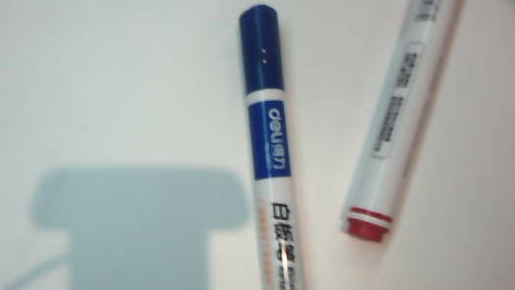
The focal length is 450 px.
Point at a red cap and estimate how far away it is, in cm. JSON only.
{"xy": [365, 230], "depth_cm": 16.3}
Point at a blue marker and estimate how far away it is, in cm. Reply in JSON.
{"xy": [279, 251], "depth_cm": 16.2}
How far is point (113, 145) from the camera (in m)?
0.18
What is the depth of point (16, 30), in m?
0.19
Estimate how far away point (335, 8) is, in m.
0.18
